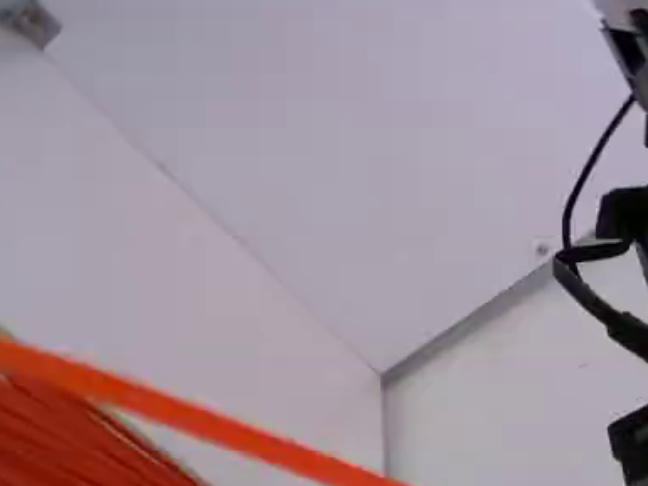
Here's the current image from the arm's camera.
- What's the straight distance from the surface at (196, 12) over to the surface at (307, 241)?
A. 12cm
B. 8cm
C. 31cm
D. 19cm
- C. 31cm
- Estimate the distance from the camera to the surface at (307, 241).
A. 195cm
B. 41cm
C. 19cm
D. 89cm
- D. 89cm
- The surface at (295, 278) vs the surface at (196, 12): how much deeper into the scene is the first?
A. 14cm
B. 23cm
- A. 14cm
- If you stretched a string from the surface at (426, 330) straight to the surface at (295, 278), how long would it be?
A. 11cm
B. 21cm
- B. 21cm
